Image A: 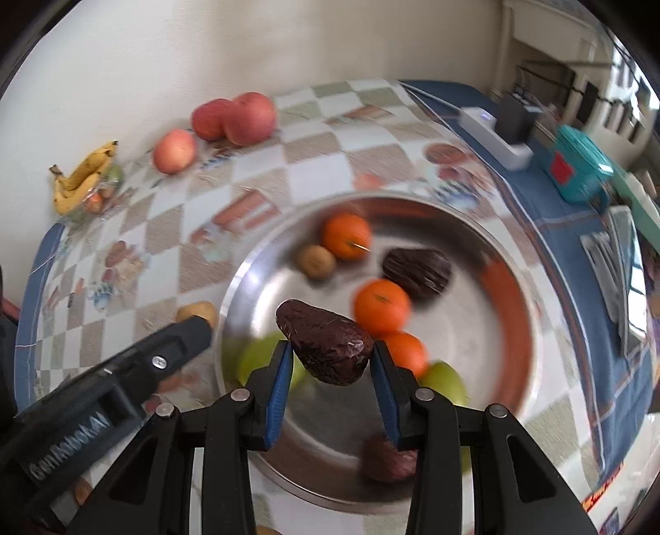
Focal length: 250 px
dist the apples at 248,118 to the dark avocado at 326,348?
around 30.0 centimeters
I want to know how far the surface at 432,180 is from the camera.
around 22.7 centimeters
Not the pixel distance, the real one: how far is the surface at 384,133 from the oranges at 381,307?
around 22.6 centimeters
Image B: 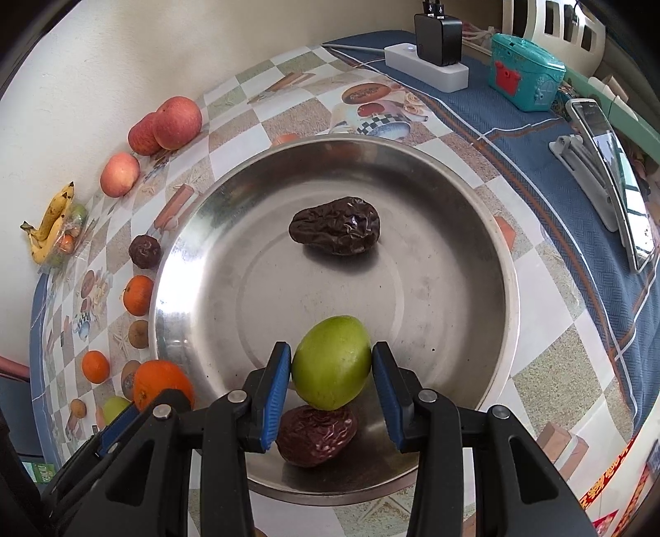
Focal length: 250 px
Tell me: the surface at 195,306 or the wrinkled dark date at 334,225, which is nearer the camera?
the wrinkled dark date at 334,225
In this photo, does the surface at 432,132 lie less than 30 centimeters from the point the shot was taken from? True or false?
true
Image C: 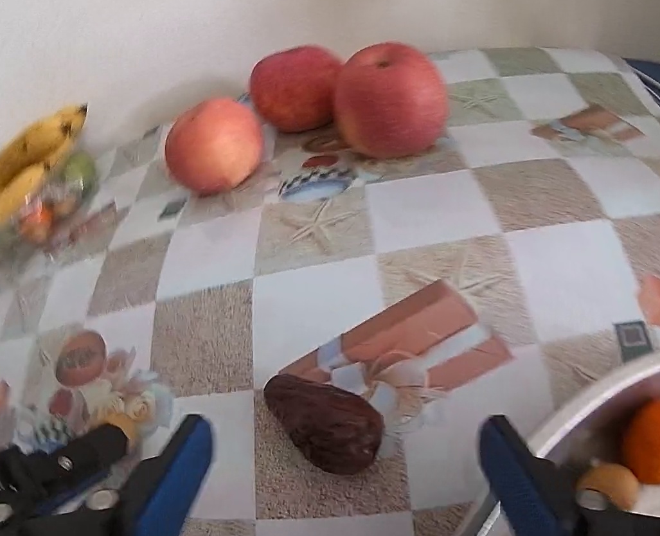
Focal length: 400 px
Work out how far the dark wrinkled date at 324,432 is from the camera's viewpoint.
around 12.7 centimeters
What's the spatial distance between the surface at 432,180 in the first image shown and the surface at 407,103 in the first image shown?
around 20.2 centimeters
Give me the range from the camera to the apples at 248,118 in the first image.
around 25.9 centimeters
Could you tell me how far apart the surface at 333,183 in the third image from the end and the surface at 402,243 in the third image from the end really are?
around 9.5 centimeters
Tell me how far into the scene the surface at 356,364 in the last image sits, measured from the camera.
around 16.9 centimeters
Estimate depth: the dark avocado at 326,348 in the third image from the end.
around 10.4 centimeters
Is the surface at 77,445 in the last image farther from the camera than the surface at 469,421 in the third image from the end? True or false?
true
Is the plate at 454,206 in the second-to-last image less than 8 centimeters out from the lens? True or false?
false
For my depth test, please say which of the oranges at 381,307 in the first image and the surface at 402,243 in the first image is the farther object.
the surface at 402,243 in the first image
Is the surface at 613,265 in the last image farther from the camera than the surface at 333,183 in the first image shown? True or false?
false
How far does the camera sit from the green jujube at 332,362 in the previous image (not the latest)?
around 10.8 centimeters
